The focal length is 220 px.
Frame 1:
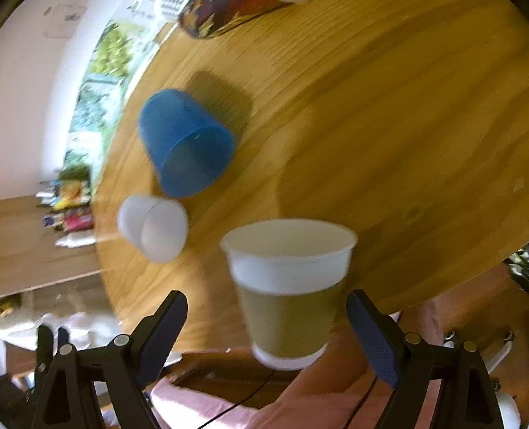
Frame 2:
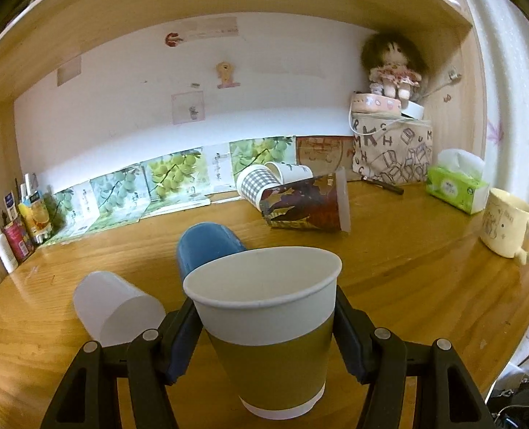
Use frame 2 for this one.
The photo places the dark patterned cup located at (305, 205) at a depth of 275 mm.
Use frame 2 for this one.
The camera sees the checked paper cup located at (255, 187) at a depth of 360 mm.
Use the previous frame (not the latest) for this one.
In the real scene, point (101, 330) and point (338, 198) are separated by 796 mm, point to point.
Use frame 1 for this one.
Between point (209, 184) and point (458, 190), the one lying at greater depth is point (209, 184).
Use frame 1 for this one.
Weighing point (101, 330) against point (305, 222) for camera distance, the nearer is point (305, 222).
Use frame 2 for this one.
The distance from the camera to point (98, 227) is 410 mm.
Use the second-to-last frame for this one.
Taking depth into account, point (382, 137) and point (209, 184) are 151 mm apart.
